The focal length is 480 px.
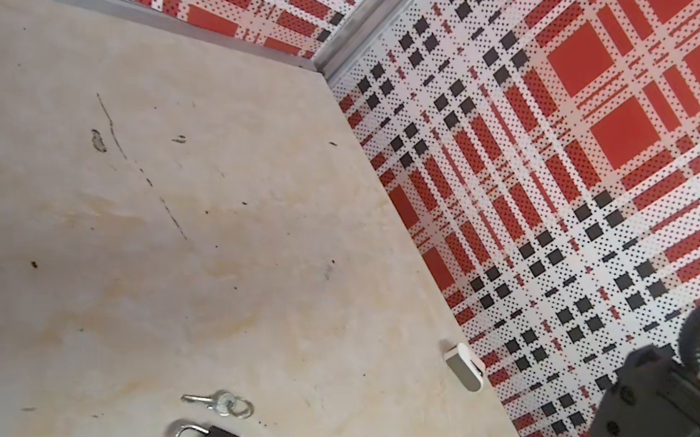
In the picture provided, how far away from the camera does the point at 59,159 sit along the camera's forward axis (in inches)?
17.98

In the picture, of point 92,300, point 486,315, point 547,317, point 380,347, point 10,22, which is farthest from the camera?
point 486,315

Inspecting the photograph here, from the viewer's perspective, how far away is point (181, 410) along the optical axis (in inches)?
15.66

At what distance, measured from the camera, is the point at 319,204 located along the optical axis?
0.637m

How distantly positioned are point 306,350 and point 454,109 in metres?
0.429

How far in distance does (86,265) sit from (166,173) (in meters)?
0.122

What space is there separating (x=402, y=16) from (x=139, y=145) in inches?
17.95

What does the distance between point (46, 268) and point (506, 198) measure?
0.538m

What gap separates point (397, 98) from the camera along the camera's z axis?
2.666ft

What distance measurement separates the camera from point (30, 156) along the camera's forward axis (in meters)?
0.445

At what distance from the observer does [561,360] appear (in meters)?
0.669

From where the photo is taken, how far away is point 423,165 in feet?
2.597

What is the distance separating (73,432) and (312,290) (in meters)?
0.244

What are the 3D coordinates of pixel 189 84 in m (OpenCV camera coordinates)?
(-0.161, -0.133, 0.604)

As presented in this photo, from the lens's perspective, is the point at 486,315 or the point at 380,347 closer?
the point at 380,347

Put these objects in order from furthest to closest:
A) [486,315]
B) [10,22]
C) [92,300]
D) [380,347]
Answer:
[486,315] > [380,347] > [10,22] > [92,300]

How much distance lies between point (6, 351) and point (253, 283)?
0.617ft

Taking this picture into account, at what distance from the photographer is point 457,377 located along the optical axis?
0.626 m

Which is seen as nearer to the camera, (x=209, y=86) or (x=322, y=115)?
(x=209, y=86)

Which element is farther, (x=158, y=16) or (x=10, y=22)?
(x=158, y=16)

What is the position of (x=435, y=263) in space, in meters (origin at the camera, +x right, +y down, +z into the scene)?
(0.145, 0.069, 0.792)

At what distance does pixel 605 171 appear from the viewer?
61.3 centimetres

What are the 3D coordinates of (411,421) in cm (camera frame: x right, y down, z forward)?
(7.0, 21.5, 53.3)
